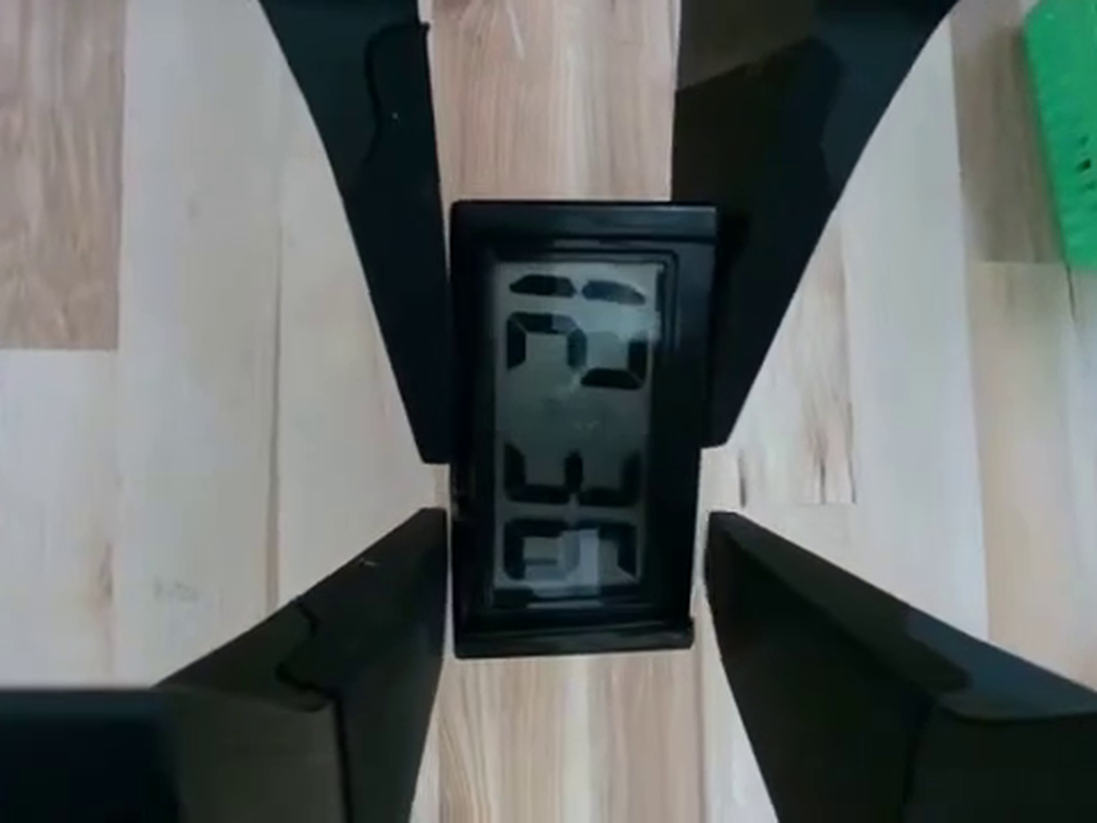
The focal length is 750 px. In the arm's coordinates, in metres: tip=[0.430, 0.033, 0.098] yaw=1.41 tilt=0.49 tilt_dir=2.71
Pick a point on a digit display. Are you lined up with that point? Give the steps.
Digit display: pixel (581, 424)
Going straight down, the gripper lands at: (581, 540)
Offset right in the picture ≈ -0.003 m
Offset up in the picture ≈ 0.017 m
Picture right, in the arm's axes = (cos(yaw), sin(yaw)) = (cos(1.41), sin(1.41)) = (0.160, 0.987)
Picture up, in the arm's axes = (-sin(yaw), cos(yaw)) = (-0.987, 0.160)
Move = offset right × picture right + offset up × picture up = -0.003 × (0.160, 0.987) + 0.017 × (-0.987, 0.160) = (-0.017, 0.000) m
New position = tip + move = (0.430, 0.033) + (-0.017, 0.000) = (0.413, 0.033) m
Length of the move = √((-0.017)² + 0.000²) = 0.017 m
Lined up (within 0.02 m)? 0.017 < 0.02, so yes
